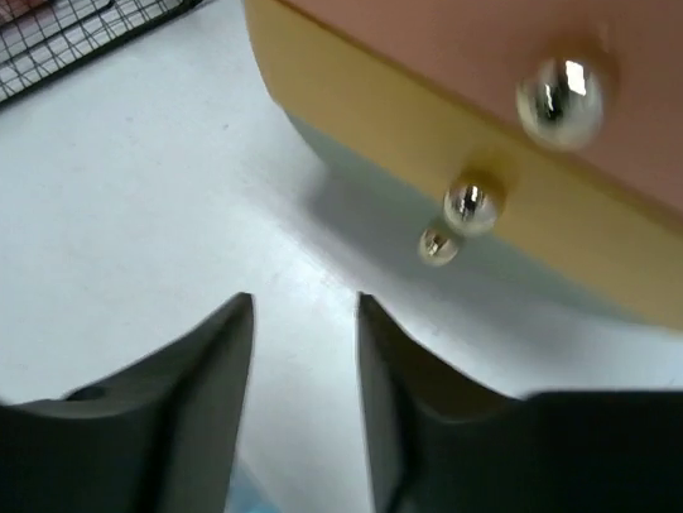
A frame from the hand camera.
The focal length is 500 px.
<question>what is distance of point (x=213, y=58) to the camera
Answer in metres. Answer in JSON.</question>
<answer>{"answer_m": 0.354}</answer>
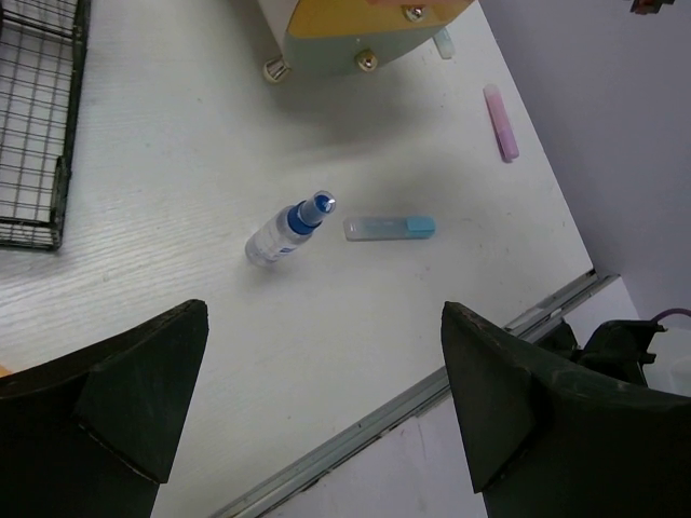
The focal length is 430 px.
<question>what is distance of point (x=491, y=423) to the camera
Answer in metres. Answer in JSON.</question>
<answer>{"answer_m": 0.099}</answer>
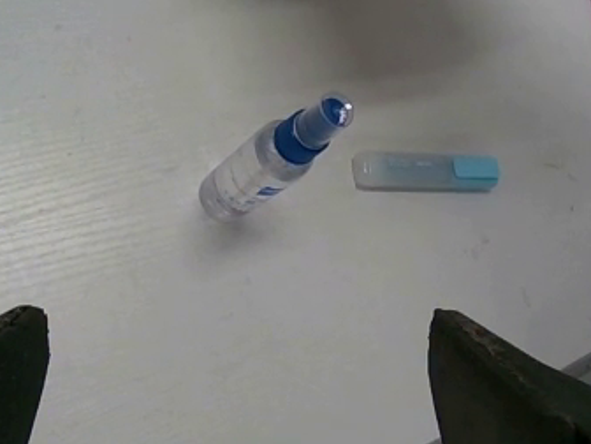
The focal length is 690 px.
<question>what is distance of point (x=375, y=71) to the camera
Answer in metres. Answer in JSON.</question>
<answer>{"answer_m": 0.494}</answer>
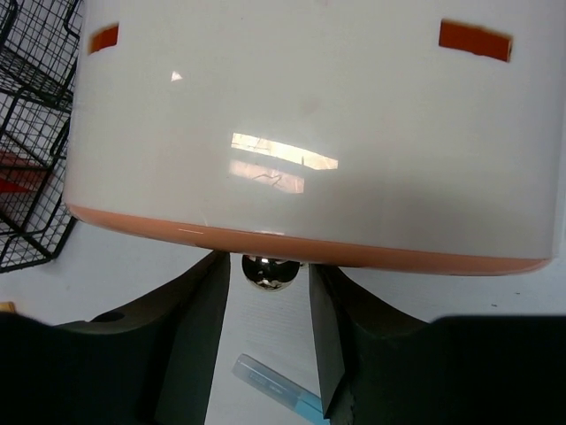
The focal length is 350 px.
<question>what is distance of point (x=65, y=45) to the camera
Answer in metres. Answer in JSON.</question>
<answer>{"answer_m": 0.402}</answer>
